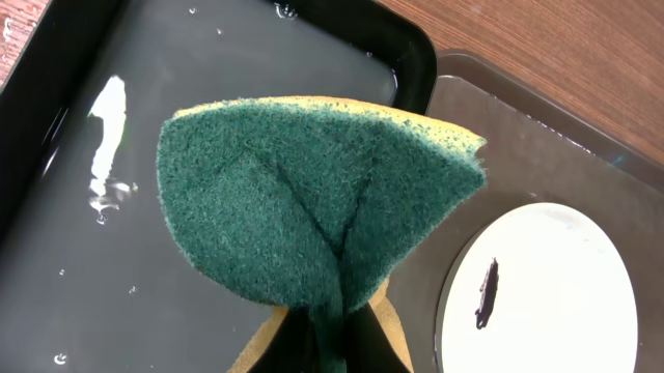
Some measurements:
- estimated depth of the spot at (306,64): 9 inches
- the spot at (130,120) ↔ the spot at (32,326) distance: 4 inches
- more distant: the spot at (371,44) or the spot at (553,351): The spot at (553,351)
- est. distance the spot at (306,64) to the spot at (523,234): 8 inches
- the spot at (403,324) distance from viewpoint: 9 inches
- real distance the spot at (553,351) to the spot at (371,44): 11 inches
